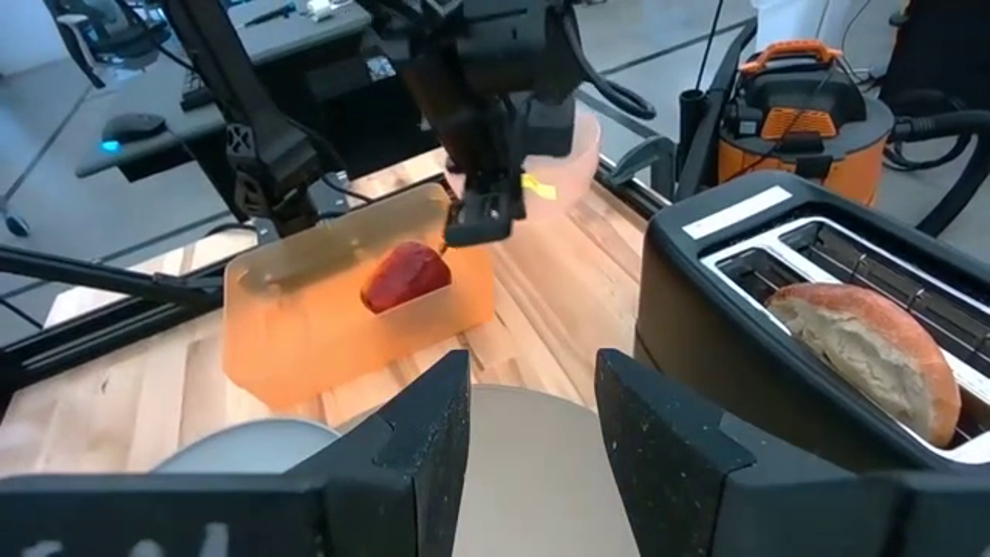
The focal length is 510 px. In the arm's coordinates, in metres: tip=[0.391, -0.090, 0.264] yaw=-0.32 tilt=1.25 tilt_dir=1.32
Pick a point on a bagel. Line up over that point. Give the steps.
Bagel: pixel (867, 364)
Going straight down, the gripper lands: below the picture
Gap right in the picture ≈ 0.132 m
Gap up in the picture ≈ 0.072 m
Picture right, in the arm's axes = (cos(yaw), sin(yaw)) = (cos(-0.32), sin(-0.32)) = (0.949, -0.315)
Picture up, in the arm's axes = (-sin(yaw), cos(yaw)) = (0.315, 0.949)
Move = gap right × picture right + gap up × picture up = 0.132 × (0.949, -0.315) + 0.072 × (0.315, 0.949) = (0.148, 0.027) m
Goal = tip + move = (0.391, -0.090) + (0.148, 0.027) = (0.539, -0.063) m
Distance to move = √(0.148² + 0.027²) = 0.150 m
Lined up to begin with (within 0.02 m)? 0.150 ≥ 0.02, so no
